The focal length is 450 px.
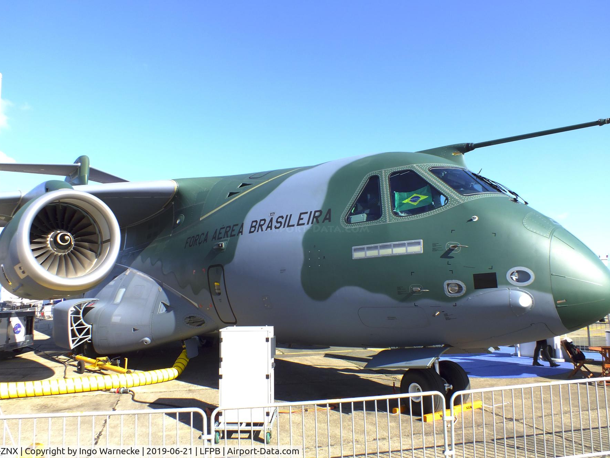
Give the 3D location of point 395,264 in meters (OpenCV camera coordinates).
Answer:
(1.22, 0.49, 6.11)

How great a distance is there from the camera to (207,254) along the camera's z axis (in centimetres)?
826

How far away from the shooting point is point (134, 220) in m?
10.8

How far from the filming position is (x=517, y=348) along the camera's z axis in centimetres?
1273

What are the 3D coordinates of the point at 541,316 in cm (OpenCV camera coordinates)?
(286, 105, 540)

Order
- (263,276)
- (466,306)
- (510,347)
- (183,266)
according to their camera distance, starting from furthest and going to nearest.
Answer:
(510,347) > (183,266) > (263,276) > (466,306)

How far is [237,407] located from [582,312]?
412 cm

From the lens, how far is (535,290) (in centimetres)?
538

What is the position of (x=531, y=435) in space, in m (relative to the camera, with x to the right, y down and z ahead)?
(2.85, 2.58, 5.61)

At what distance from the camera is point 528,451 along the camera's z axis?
5.02 meters

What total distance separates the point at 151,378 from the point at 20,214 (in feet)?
12.7

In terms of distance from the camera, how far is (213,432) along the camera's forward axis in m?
4.43

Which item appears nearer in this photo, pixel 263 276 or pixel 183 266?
pixel 263 276

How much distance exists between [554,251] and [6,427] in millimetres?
7254

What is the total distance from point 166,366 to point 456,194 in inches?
300

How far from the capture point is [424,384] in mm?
6164

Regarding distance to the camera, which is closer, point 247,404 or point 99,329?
point 247,404

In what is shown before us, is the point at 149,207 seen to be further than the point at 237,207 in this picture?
Yes

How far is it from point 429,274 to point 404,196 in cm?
123

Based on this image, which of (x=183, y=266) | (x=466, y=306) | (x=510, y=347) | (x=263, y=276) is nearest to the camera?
(x=466, y=306)

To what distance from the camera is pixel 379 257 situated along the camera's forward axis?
623 centimetres

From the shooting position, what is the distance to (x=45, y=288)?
21.8 feet

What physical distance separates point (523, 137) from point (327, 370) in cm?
628
